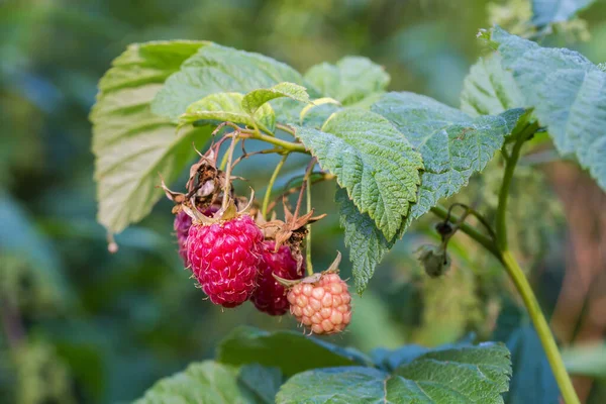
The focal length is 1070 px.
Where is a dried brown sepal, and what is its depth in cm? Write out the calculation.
Pixel: (221, 212)
Endpoints: (190, 216), (251, 204)
Span in the image = √((251 - 190)² + (216 - 204)²) = 62 px
True span ≈ 1.4 cm
Distance = focal length × true span / span in the image = 1070 × 1.4 / 62 = 24.2 cm
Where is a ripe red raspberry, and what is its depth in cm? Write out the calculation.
Pixel: (225, 259)
Endpoints: (224, 220), (227, 306)
Span in the image = √((227 - 224)² + (306 - 220)²) = 86 px
True span ≈ 1.9 cm
Distance = focal length × true span / span in the image = 1070 × 1.9 / 86 = 23.6 cm
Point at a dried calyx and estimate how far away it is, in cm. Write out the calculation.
Pixel: (290, 230)
Endpoints: (266, 238), (325, 214)
Span in the image = √((325 - 266)² + (238 - 214)²) = 64 px
True span ≈ 1.5 cm
Distance = focal length × true span / span in the image = 1070 × 1.5 / 64 = 25.1 cm
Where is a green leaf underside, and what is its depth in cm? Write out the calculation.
Pixel: (136, 132)
Endpoints: (118, 231), (153, 43)
Span in the image = √((153 - 118)² + (231 - 43)²) = 191 px
True span ≈ 5.3 cm
Distance = focal length × true span / span in the image = 1070 × 5.3 / 191 = 29.7 cm
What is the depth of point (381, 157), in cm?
22.9
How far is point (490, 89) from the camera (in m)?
0.28
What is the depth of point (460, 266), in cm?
37.5
